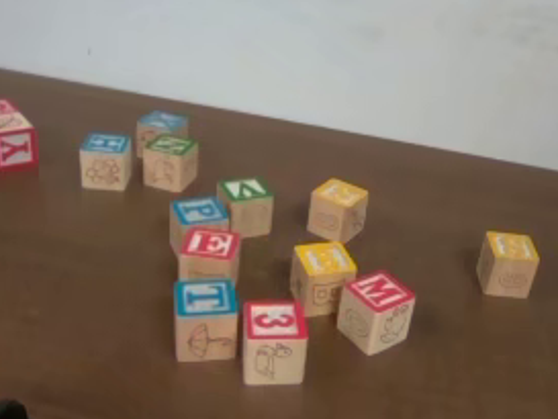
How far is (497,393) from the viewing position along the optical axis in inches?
13.56

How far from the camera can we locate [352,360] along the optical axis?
359mm

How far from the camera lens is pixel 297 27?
1.963 feet

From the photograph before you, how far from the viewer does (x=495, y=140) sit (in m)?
0.600

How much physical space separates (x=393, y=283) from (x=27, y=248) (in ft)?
0.741

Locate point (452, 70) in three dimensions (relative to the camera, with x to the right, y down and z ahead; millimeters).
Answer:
(156, -125, 580)

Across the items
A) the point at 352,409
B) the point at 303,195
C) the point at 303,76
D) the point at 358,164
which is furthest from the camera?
the point at 303,76

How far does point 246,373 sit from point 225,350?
2.0cm

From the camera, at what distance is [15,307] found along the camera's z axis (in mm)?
380

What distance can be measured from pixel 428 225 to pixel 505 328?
0.118 metres

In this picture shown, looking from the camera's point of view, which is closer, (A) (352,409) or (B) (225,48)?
(A) (352,409)

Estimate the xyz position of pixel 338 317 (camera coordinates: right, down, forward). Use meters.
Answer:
(0.036, 0.063, 0.389)

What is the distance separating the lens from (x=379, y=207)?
1.676ft

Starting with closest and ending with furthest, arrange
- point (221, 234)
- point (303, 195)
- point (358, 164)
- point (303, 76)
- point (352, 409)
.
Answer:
1. point (352, 409)
2. point (221, 234)
3. point (303, 195)
4. point (358, 164)
5. point (303, 76)

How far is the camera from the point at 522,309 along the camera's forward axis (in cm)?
41.1

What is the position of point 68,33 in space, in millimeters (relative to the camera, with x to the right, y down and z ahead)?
(-198, -168, 658)

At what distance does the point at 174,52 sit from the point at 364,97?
185 mm

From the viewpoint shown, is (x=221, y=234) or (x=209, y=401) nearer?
(x=209, y=401)

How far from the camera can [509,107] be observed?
581mm

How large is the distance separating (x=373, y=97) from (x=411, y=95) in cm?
3.6

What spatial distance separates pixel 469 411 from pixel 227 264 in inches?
6.08

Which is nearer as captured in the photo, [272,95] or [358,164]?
[358,164]

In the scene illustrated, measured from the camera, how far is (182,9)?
61.7cm
